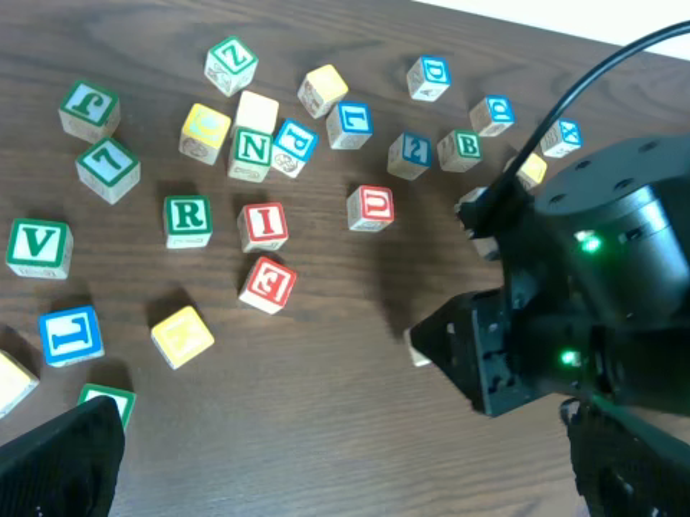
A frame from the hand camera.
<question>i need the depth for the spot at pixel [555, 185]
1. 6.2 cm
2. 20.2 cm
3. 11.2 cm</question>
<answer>2</answer>
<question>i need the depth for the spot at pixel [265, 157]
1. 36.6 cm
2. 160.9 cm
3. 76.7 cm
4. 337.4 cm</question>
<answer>1</answer>
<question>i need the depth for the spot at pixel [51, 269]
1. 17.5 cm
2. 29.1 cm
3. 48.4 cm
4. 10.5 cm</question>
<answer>2</answer>
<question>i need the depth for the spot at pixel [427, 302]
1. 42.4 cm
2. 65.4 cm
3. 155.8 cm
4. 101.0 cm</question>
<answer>1</answer>
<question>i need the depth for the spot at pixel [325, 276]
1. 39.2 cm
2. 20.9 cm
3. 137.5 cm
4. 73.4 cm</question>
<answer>1</answer>
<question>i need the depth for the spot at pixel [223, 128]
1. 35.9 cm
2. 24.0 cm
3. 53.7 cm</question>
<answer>1</answer>
